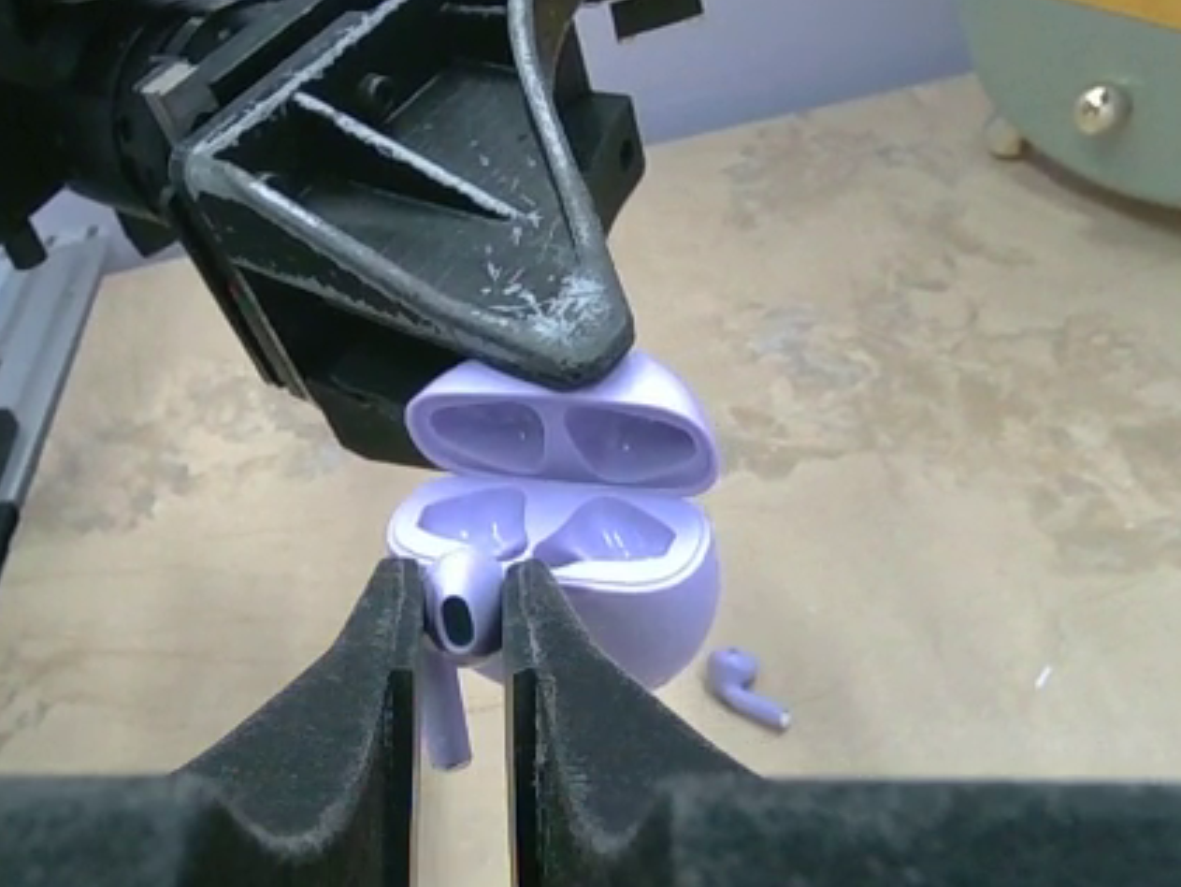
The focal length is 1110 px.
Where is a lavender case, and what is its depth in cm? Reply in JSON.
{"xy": [579, 478], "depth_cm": 16.2}
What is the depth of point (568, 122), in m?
0.242
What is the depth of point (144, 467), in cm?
51.9
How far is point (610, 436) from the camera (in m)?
0.156
